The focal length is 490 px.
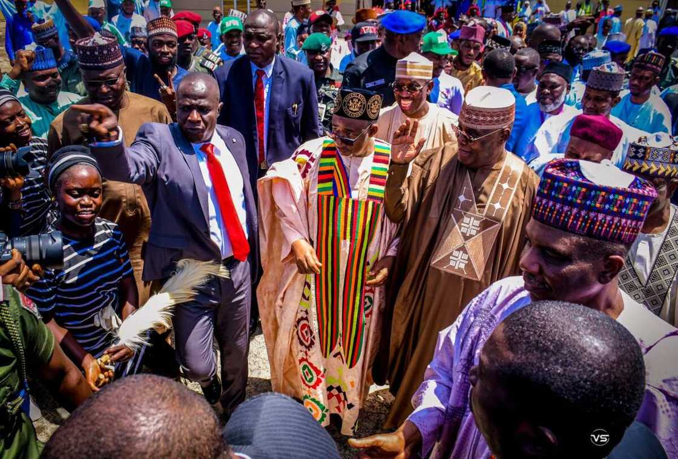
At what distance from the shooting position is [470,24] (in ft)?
26.6

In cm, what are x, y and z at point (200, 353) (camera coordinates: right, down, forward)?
(-86, 77, 304)

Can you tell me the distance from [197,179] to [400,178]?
1.18 metres

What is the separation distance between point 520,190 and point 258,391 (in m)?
2.41

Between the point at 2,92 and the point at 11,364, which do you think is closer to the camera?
the point at 11,364

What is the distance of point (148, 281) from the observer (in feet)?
10.4

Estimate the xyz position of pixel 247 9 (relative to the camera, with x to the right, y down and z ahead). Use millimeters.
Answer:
(-3007, -7253, 16188)

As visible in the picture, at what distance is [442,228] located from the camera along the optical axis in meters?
2.99

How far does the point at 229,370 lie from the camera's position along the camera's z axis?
3285mm

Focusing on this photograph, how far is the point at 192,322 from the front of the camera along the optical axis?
9.86 ft

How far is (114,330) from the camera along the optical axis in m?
2.88

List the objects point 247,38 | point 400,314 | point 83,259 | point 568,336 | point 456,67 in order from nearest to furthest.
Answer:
point 568,336 → point 83,259 → point 400,314 → point 247,38 → point 456,67

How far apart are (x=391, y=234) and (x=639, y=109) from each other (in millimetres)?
4564

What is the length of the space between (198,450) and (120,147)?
1.75m

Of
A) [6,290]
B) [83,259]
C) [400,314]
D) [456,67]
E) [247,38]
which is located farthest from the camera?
[456,67]

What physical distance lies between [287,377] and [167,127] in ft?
6.21

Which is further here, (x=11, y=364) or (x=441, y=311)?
(x=441, y=311)

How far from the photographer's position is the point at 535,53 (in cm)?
639

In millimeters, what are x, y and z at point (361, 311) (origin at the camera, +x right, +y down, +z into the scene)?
(148, 535, 3189)

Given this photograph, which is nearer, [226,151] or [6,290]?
[6,290]

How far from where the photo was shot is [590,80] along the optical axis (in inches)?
189

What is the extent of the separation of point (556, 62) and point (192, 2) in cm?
1633

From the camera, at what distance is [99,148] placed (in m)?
2.23
